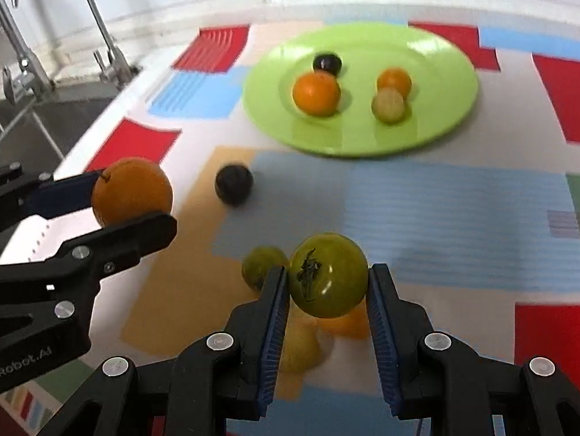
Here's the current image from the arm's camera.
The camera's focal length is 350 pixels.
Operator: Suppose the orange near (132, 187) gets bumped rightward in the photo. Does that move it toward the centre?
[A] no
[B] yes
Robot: B
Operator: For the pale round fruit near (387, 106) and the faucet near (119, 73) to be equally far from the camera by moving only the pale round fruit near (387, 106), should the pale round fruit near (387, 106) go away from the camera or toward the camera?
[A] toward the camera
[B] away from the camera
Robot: B
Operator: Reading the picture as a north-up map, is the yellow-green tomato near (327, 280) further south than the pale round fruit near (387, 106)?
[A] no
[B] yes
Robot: B
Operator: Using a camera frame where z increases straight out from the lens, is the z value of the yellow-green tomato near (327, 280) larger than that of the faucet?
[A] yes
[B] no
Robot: B
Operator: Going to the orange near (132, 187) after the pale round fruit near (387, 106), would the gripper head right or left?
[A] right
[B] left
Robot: B
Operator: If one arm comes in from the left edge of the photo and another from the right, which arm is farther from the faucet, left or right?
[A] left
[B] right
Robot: B
